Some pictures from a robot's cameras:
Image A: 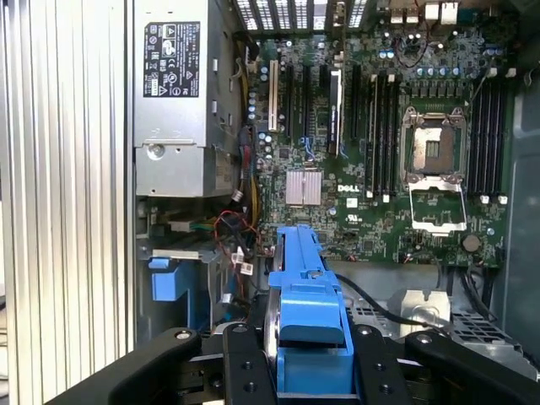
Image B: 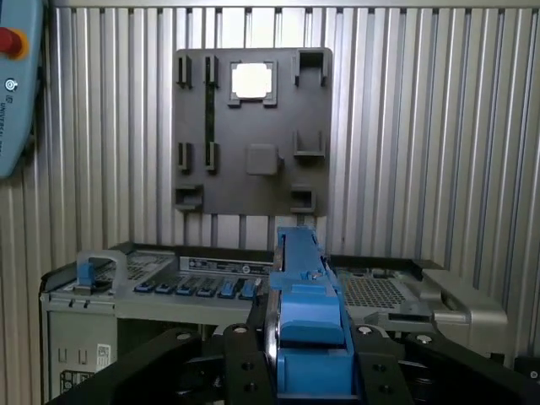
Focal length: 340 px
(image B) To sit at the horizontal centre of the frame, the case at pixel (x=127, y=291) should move right.
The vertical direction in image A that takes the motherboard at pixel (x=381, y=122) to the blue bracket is down.
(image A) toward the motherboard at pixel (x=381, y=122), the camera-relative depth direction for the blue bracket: farther
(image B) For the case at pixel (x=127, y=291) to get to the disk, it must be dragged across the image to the right.
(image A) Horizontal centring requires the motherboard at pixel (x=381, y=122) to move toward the left.
